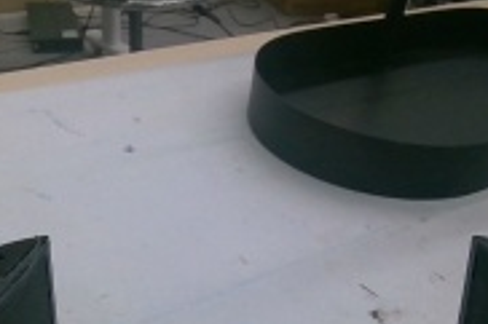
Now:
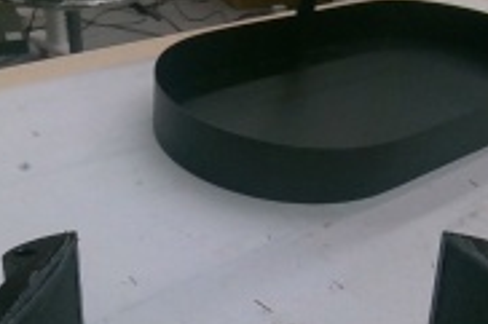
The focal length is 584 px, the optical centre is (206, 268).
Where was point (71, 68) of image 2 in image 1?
[157, 61]
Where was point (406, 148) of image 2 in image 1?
out of view
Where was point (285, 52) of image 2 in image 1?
[372, 54]
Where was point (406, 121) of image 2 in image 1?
out of view
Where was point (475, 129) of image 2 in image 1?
out of view
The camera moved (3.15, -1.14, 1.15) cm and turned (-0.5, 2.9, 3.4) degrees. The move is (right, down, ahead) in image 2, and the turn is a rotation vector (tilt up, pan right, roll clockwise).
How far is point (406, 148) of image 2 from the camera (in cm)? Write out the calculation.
In image 1: out of view, so can't triangulate
Depth: about 28.5 cm
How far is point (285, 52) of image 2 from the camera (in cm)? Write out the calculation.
In image 1: (372, 54)
Lens distortion: small
Without the rotation = (372, 54) rotated by (0.5, -2.9, -3.4) degrees = (328, 42)
Shift in x = 328 - 285 = 43 px
Pixels from centre = 328 - 206 = 122 px
Depth = (focal length * move right - pixels from centre * move ahead) / shift = (584 * 3.15 - 122 * 1.15) / 43 = (1839.6 - 140.3) / 43 = 1699.3 / 43 = 39.5 cm
